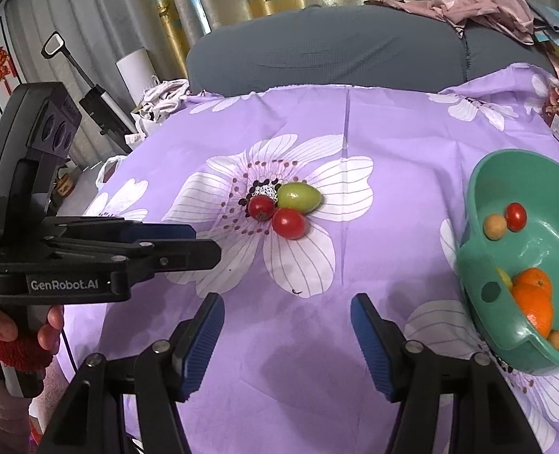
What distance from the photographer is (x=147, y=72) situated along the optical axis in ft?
2.929

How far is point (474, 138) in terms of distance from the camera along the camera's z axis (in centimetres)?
26.5

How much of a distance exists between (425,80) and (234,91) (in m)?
0.490

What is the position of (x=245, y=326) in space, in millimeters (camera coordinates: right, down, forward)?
(-28, 80, 187)

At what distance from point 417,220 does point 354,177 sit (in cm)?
7.8

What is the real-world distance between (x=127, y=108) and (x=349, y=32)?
1.372m

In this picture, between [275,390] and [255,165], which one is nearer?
[275,390]

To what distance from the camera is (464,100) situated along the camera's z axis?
32.9cm

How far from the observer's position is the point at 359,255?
0.200m

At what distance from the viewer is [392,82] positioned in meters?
0.453

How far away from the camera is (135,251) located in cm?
10.5

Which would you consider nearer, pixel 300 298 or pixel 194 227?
pixel 300 298

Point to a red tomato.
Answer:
(515, 216)

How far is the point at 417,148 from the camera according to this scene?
27.2 cm

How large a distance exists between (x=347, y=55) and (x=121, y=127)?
1.263 m

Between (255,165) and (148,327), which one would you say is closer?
(148,327)

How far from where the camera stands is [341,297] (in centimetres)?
18.5

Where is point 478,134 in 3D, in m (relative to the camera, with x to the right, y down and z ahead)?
(0.302, -0.147, 0.268)
